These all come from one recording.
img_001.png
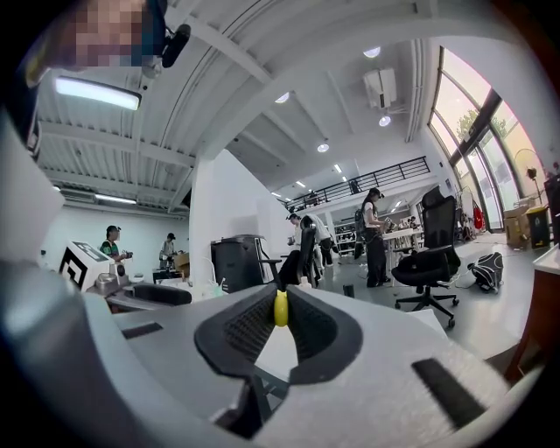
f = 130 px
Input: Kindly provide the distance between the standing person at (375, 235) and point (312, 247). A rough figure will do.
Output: About 126cm.
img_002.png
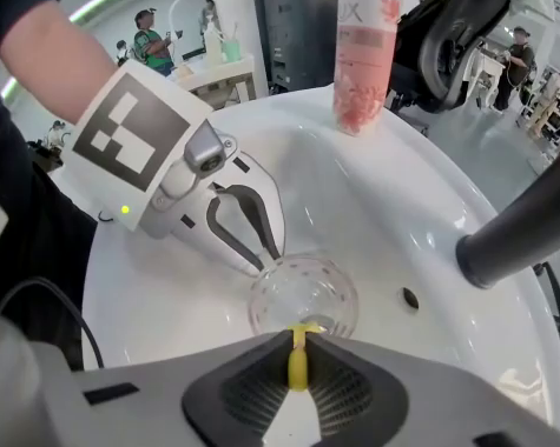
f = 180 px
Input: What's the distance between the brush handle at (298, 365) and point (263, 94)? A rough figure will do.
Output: 169cm or so.
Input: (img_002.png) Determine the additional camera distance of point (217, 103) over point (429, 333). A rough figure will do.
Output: Depth difference is 65cm.
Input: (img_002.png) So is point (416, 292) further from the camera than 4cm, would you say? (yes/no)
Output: yes
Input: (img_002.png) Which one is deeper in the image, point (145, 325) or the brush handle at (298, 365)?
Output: Point (145, 325) is more distant.
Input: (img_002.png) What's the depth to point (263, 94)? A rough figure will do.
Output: Approximately 132cm.
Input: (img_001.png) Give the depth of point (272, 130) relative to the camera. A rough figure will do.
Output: 506cm, roughly.
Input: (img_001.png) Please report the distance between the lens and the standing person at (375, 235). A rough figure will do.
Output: 185cm, roughly.
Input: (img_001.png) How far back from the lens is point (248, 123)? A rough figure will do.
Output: The camera is 139cm from point (248, 123).
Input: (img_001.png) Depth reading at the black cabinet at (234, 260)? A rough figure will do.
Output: Close to 149cm.
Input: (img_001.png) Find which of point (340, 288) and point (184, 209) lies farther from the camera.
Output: The farther one is point (184, 209).
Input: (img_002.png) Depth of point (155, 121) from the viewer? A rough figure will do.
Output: About 9cm.
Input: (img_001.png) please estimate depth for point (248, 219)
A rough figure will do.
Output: The depth is 332cm.
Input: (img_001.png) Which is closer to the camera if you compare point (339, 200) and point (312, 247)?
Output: I'd say point (312, 247).
